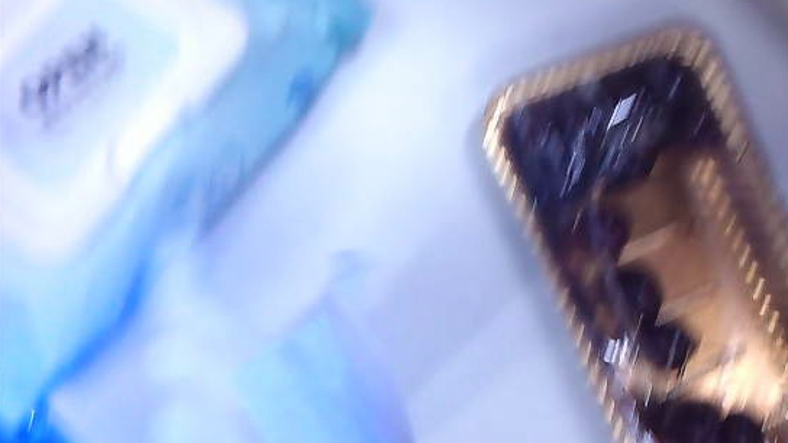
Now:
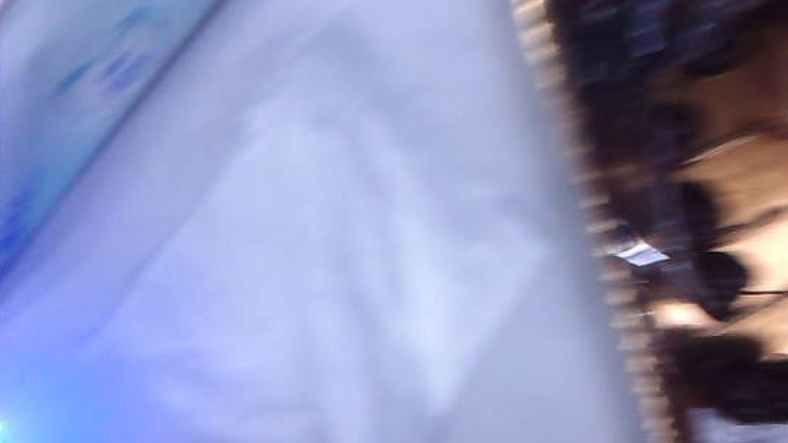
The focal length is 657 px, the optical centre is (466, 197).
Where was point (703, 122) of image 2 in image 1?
[629, 223]
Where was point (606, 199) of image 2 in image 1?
[565, 284]
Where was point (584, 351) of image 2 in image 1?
[567, 415]
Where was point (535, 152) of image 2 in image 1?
[509, 256]
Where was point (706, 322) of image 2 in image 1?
[659, 379]
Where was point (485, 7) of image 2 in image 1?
[462, 156]
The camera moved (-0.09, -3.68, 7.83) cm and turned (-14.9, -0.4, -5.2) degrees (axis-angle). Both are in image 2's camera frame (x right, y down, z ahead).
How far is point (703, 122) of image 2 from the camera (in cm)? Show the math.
Match in image 1: (629, 223)
Lens distortion: small
With the camera's turn undone = (629, 223) rotated by (14.9, 0.4, 5.2) degrees = (642, 65)
Disparity in x = 642 - 703 = -61 px
Pixels from centre = 642 - 466 = 176 px
Depth = (focal length * move right - pixels from centre * move ahead) / disparity = (657 * (-0.09) - 176 * 7.83) / (-61) = (-59.13 - 1378.08) / (-61) = -1437.21 / (-61) = 23.6 cm
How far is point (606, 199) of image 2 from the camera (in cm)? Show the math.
Match in image 1: (565, 284)
Lens distortion: small
With the camera's turn undone = (565, 284) rotated by (14.9, 0.4, 5.2) degrees = (569, 121)
Disparity in y = 121 - 199 = -78 px
Pixels from centre = 121 - 197 = -76 px
Depth = (focal length * move down - pixels from centre * move ahead) / disparity = (657 * (-3.68) - (-76) * 7.83) / (-78) = (-2417.76 - (-595.08)) / (-78) = -1822.68 / (-78) = 23.4 cm
